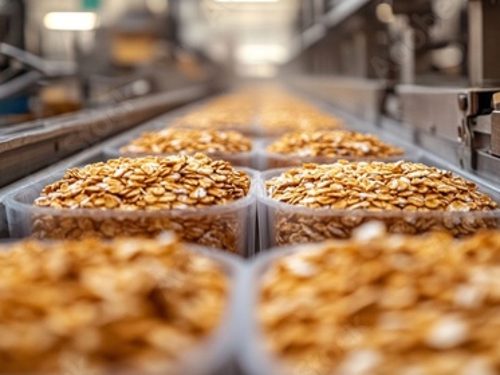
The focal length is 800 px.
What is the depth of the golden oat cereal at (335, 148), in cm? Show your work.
Endpoints: (265, 160), (404, 151)
Actual span ≈ 13.1 cm
Span in pixels = √((404 − 265)² + (160 − 151)²) = 139 px
Depth = focal length × actual span / span in pixels = 800 × 13.1 / 139 = 75.4 cm
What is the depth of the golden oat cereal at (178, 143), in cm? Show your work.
Endpoints: (122, 147), (251, 158)
Actual span ≈ 12.7 cm
Span in pixels = √((251 − 122)² + (158 − 147)²) = 129 px
Depth = focal length × actual span / span in pixels = 800 × 12.7 / 129 = 78.8 cm
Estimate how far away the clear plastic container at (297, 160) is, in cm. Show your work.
Endpoints: (258, 158), (416, 158)
Actual span ≈ 14.5 cm
Span in pixels = 416 − 258 = 158 px
Depth = focal length × actual span / span in pixels = 800 × 14.5 / 158 = 73.4 cm
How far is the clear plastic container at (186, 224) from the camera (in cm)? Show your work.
Endpoints: (3, 204), (255, 223)
Actual span ≈ 14.8 cm
Span in pixels = √((255 − 3)² + (223 − 204)²) = 253 px
Depth = focal length × actual span / span in pixels = 800 × 14.8 / 253 = 46.8 cm
